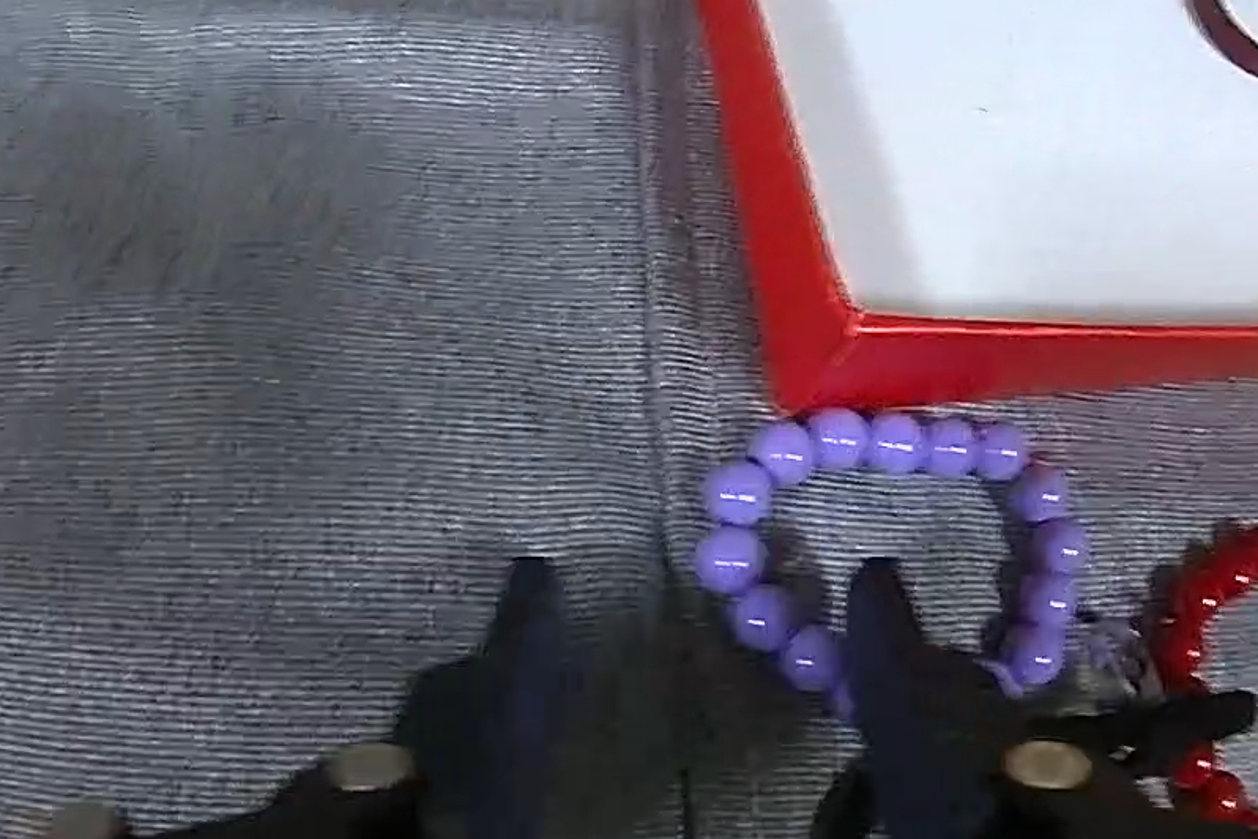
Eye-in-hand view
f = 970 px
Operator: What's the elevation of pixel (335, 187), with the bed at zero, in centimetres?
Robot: Roughly 0.0 cm
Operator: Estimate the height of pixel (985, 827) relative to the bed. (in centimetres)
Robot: Roughly 5.0 cm
